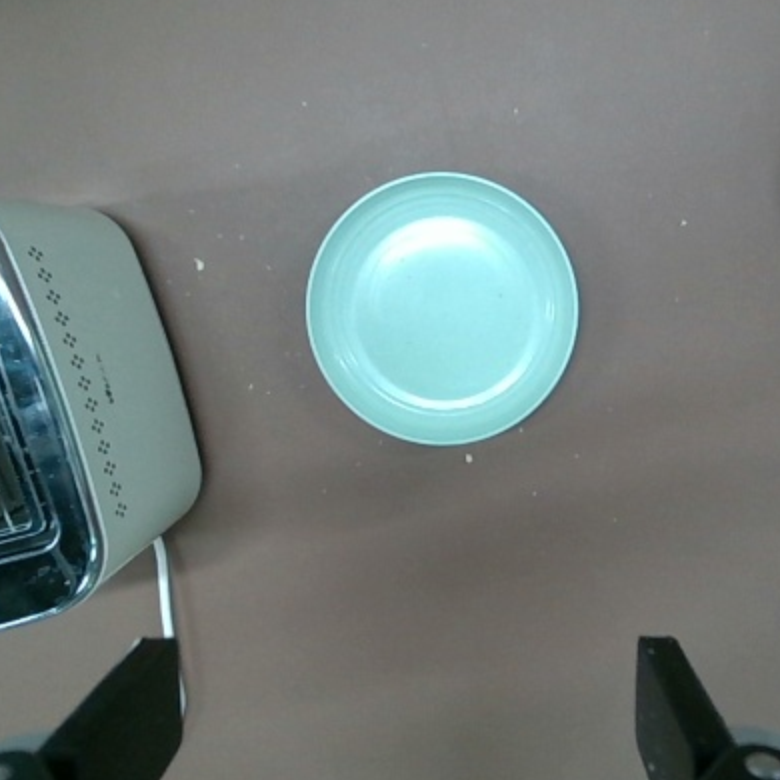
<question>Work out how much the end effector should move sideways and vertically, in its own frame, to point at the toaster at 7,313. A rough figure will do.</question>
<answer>Move 24 cm to the left and 7 cm up.</answer>
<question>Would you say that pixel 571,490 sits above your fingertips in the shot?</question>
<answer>Yes.</answer>
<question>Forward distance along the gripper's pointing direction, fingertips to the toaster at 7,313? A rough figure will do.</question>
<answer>I'd say 26 cm.</answer>
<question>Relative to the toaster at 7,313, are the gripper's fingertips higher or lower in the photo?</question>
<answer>The gripper's fingertips are lower in the photo.</answer>
